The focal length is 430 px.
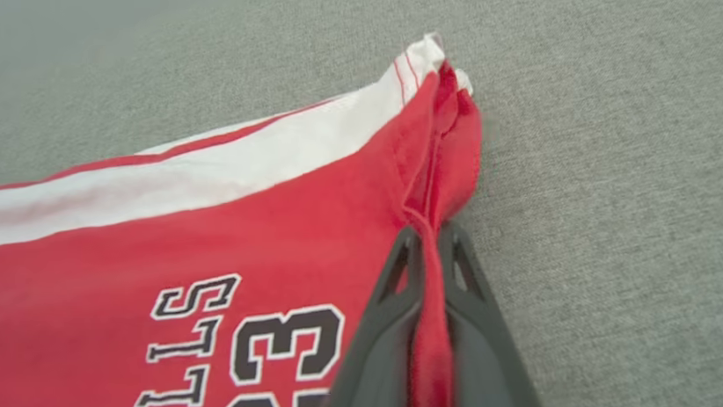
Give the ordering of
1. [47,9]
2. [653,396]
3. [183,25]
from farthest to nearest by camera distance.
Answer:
1. [47,9]
2. [183,25]
3. [653,396]

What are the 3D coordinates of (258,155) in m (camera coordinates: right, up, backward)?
(-0.037, 0.018, -0.165)

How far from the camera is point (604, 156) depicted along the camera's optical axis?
14.1 centimetres

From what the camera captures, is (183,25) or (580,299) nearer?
(580,299)

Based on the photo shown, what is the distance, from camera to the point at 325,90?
0.207 metres

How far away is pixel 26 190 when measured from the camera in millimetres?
199

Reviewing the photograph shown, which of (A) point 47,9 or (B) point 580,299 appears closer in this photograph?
(B) point 580,299

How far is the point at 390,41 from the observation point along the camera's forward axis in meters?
0.214

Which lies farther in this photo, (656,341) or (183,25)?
(183,25)

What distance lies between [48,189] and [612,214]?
0.218 meters

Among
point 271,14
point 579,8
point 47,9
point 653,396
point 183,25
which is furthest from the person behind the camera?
point 47,9

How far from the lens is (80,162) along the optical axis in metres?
0.237

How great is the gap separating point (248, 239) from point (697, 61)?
6.94 inches

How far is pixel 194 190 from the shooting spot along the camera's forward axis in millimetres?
165

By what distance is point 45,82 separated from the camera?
1.050ft

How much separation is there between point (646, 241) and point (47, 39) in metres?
0.819

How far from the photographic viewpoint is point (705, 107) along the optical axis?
13.8 cm

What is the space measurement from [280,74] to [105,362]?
0.149 meters

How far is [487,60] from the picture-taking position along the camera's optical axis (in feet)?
0.607

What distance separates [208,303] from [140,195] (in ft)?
0.225

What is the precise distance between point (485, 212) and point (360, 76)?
97 millimetres

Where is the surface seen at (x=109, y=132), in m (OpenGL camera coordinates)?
(-0.133, 0.038, -0.246)

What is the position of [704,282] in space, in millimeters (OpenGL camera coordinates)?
(96, -22, -110)
